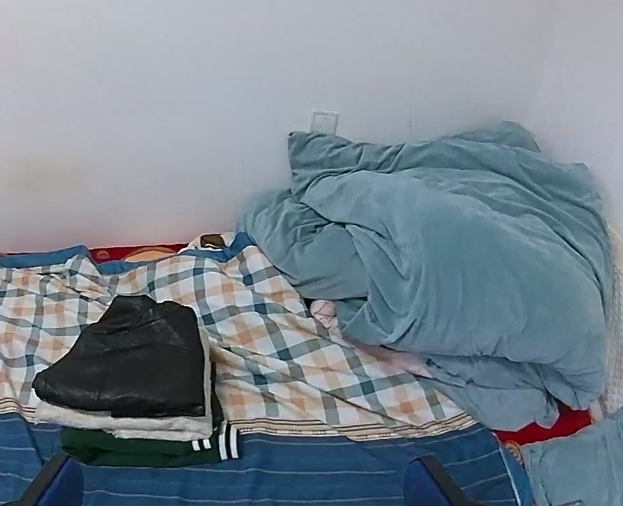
- nearer item, the spot at column 484, row 181 vs the teal duvet at column 446, row 281: teal duvet at column 446, row 281
- farther from camera (the spot at column 81, row 366 vs the spot at column 163, row 202): spot at column 163, row 202
- further back: the spot at column 404, row 430 or the spot at column 246, row 480: spot at column 404, row 430
